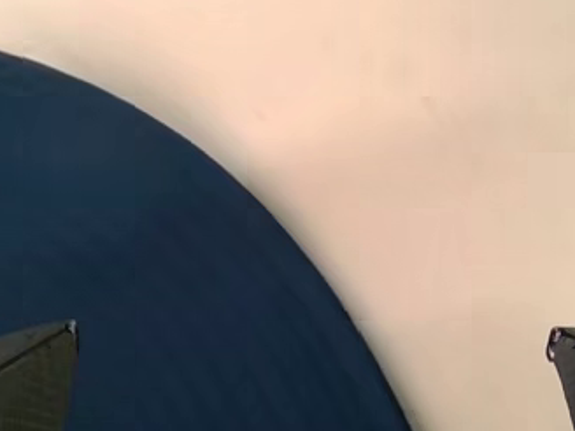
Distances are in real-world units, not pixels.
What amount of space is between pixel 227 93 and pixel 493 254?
8.3 centimetres

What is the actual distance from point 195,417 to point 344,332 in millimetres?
42

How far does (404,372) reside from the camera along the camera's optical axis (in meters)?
0.158

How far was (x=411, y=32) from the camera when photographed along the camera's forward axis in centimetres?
17.8

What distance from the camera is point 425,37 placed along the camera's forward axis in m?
0.176

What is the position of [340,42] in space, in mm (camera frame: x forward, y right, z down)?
(185, 13, -44)

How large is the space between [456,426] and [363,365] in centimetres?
2.5

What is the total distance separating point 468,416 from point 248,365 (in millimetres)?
52

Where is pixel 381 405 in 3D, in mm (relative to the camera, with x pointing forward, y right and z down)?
(155, 21, 43)

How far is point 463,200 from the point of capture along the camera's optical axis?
16.4cm

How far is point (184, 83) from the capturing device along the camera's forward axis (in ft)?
0.646

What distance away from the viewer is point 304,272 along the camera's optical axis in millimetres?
169

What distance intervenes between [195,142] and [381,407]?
0.281 feet

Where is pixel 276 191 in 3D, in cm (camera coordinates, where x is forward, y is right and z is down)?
(17.9, -0.3, -0.6)

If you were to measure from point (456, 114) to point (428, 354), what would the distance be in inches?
2.24

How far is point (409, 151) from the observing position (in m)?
0.171

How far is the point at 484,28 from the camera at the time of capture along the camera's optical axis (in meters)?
0.171

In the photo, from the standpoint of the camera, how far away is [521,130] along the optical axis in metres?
0.163
